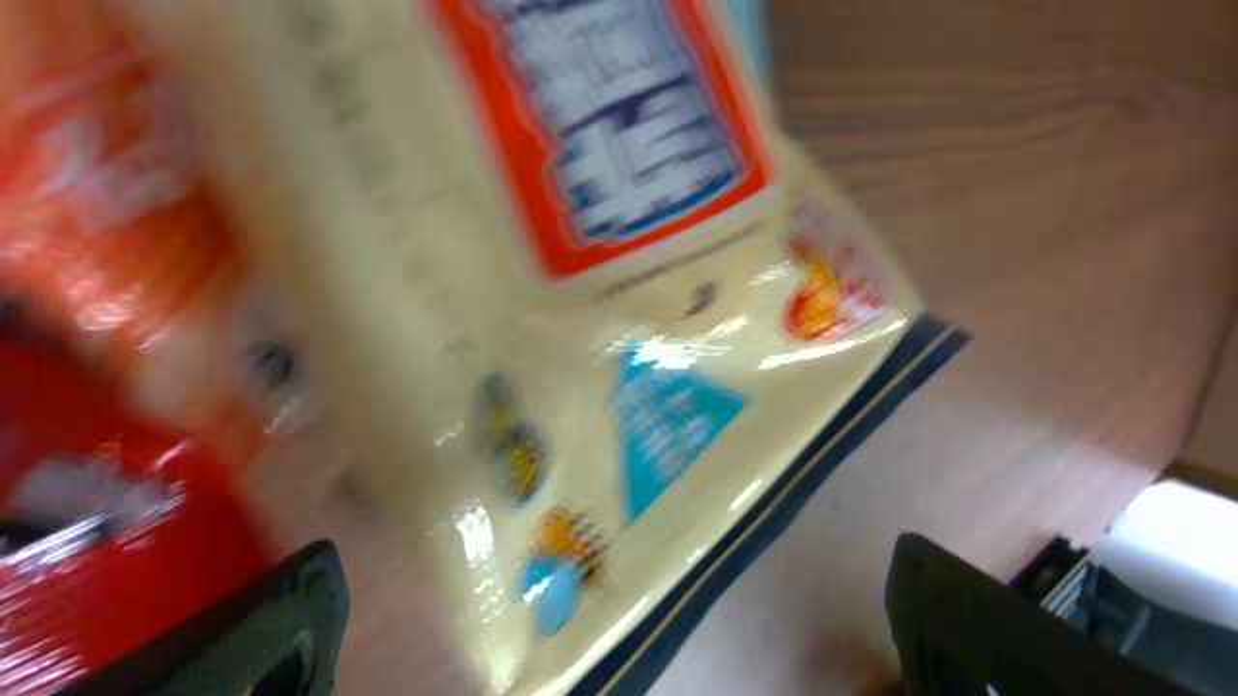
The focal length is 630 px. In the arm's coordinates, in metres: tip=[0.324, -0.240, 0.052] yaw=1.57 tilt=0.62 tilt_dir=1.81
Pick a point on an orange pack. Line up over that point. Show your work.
Orange pack: pixel (122, 263)
Going straight down, the gripper lands at: (586, 544)
Gap right in the image ≈ -0.052 m
Gap up in the image ≈ 0.047 m
Image right, in the arm's axes = (cos(yaw), sin(yaw)) = (cos(1.57), sin(1.57)) = (0.001, 1.000)
Image up, in the arm's axes = (-sin(yaw), cos(yaw)) = (-1.000, 0.001)
Move = gap right × image right + gap up × image up = -0.052 × (0.001, 1.000) + 0.047 × (-1.000, 0.001) = (-0.047, -0.052) m
New position = tip + move = (0.324, -0.240) + (-0.047, -0.052) = (0.277, -0.292) m
Length of the move = √((-0.047)² + (-0.052)²) = 0.070 m
Lined up before the move (within 0.02 m)? 0.070 ≥ 0.02, so no
